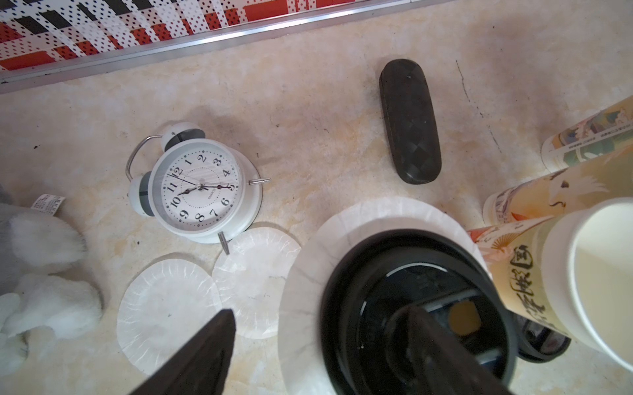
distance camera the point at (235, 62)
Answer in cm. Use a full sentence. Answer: Along the camera's viewing axis, the point at (235, 62) is 32.6 cm out.
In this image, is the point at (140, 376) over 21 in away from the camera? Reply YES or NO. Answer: NO
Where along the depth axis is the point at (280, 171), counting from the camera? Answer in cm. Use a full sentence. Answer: The point at (280, 171) has a depth from the camera of 29.9 cm.
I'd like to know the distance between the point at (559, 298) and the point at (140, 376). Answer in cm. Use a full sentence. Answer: The distance from the point at (559, 298) to the point at (140, 376) is 38.6 cm.
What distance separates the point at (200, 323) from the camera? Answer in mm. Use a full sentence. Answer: In camera coordinates, the point at (200, 323) has a depth of 262 mm.
